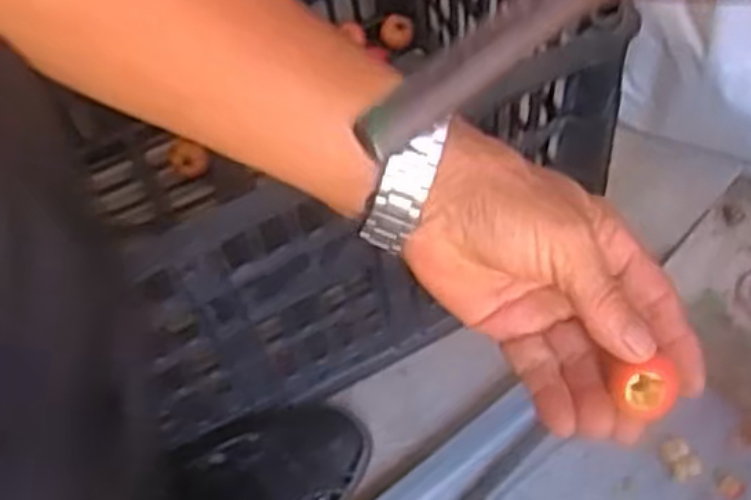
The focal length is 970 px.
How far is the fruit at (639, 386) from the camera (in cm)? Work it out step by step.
Endpoints: (609, 388), (679, 389)
Real size ≈ 3.0 cm
Apparent size = sqrt((679 - 609)^2 + (389 - 388)^2) = 70 px
Depth = focal length * real size / apparent size = 970 * 3.0 / 70 = 41.6 cm
